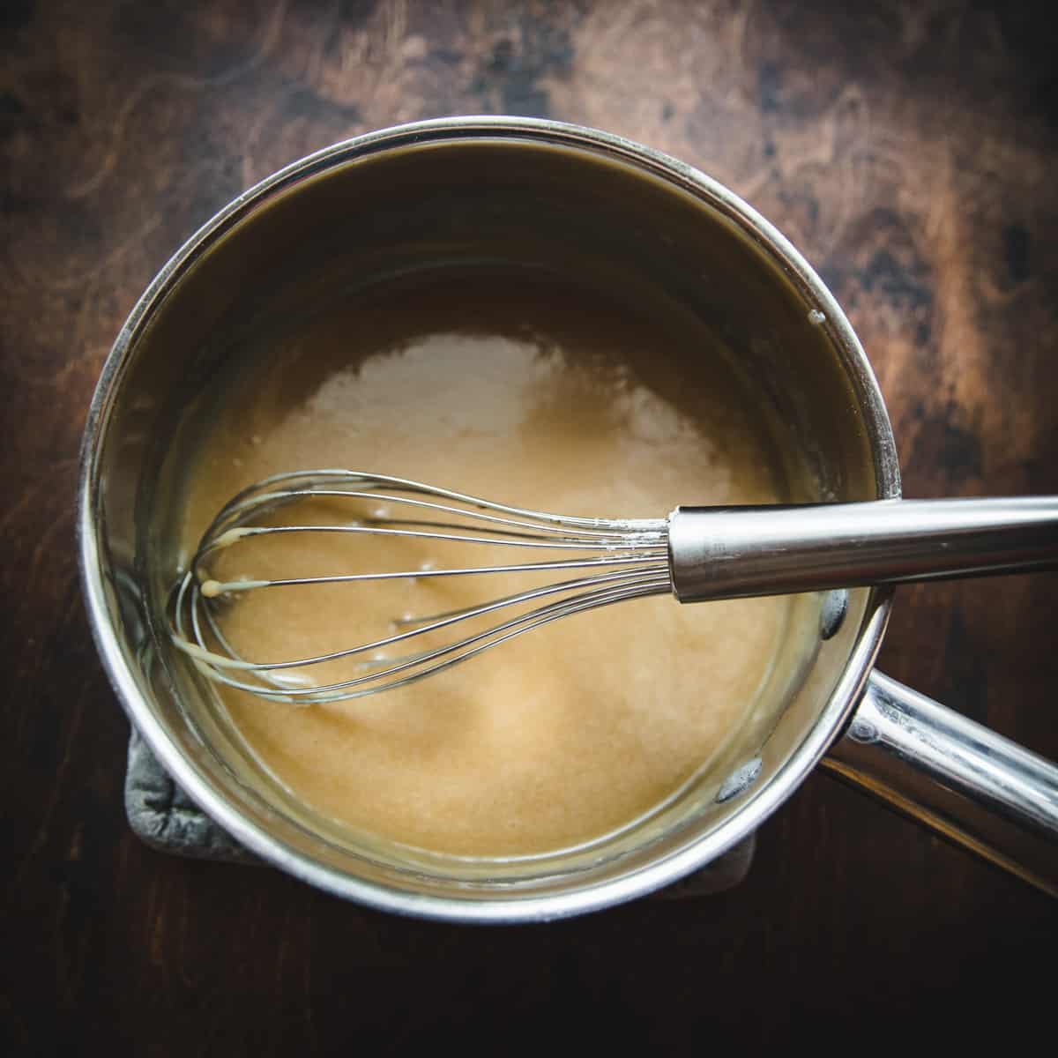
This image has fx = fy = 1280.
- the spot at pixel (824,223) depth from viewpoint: 328 mm
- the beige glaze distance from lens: 319 mm
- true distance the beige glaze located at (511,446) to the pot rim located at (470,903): 115 mm
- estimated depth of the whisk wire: 314 mm
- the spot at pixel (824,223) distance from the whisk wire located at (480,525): 118 mm
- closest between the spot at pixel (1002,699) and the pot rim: the pot rim
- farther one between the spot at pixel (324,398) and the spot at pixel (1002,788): the spot at pixel (324,398)
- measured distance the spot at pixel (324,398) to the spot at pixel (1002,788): 180 mm
